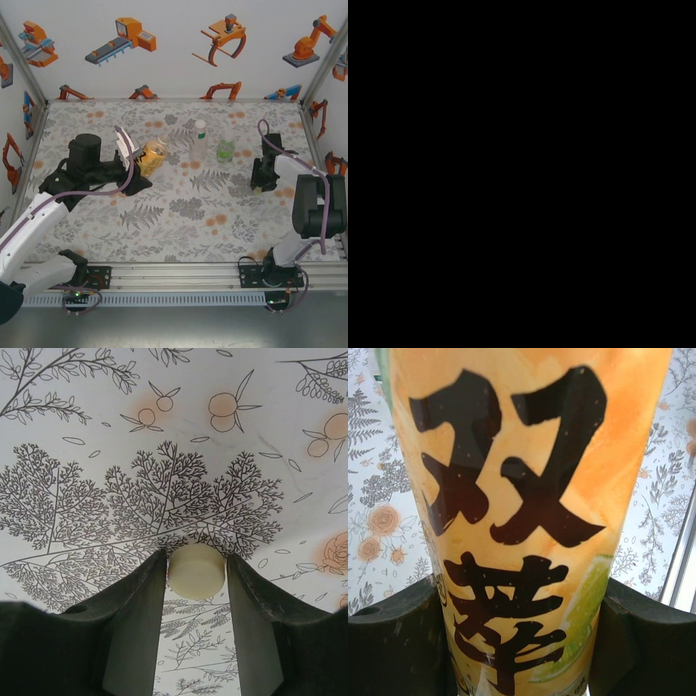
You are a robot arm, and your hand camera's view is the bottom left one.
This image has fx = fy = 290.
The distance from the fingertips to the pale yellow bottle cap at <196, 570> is 1 cm.
